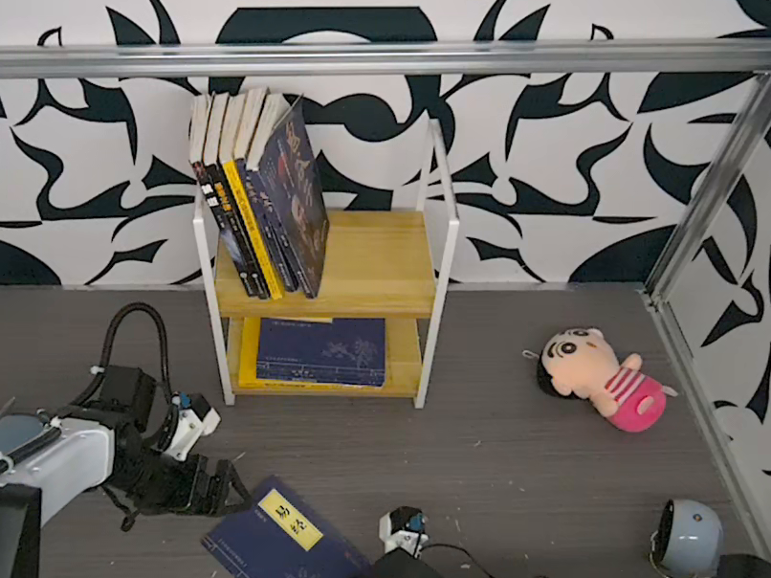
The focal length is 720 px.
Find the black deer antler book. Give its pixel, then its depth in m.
(241, 235), 0.859 m
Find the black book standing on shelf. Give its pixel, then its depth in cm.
(204, 172), 79.8 cm
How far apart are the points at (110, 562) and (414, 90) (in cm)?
76.2
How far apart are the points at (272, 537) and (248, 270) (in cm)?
34.6
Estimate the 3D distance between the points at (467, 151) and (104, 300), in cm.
64.9
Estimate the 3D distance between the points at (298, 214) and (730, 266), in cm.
69.1
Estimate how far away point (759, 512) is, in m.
1.036
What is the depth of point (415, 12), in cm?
93.2
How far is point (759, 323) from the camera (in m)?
1.031
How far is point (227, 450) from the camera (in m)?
1.073
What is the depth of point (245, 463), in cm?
102.7
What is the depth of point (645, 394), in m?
1.021
